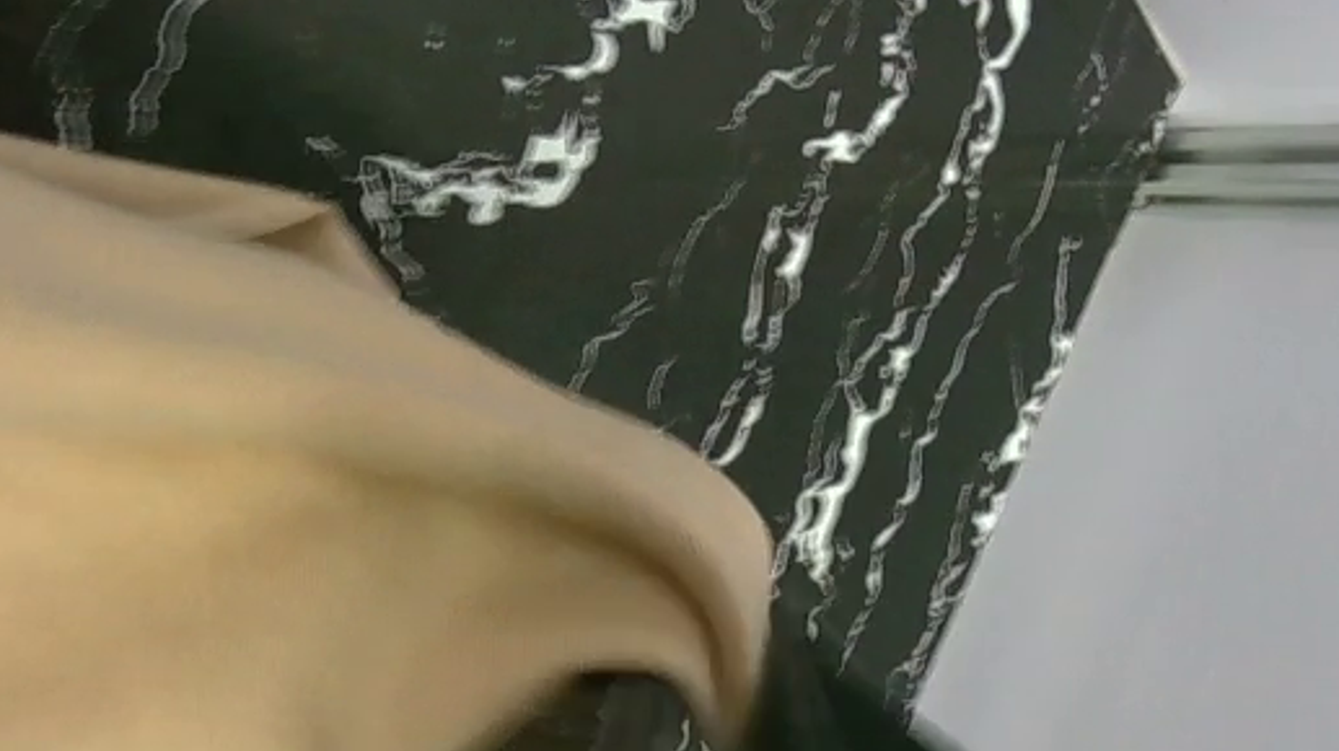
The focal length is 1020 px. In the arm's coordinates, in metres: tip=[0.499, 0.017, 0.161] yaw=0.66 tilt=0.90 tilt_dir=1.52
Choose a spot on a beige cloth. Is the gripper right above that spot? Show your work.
Beige cloth: pixel (234, 524)
Going straight down, the gripper lands at: (365, 459)
Offset right in the image ≈ -0.056 m
Offset up in the image ≈ 0.016 m (measured in the arm's xy plane; from this camera angle, the point appears below the landing spot)
Image right, in the arm's axes = (cos(yaw), sin(yaw)) = (cos(0.66), sin(0.66)) = (0.790, 0.613)
Image up, in the arm's axes = (-sin(yaw), cos(yaw)) = (-0.613, 0.790)
Move = offset right * image right + offset up * image up = -0.056 * (0.790, 0.613) + 0.016 * (-0.613, 0.790) = (-0.054, -0.022) m
New position = tip + move = (0.499, 0.017) + (-0.054, -0.022) = (0.445, -0.005) m
Length of the move = sqrt((-0.054)^2 + (-0.022)^2) = 0.058 m
Lined up (within 0.02 m)? 0.058 >= 0.02, so no
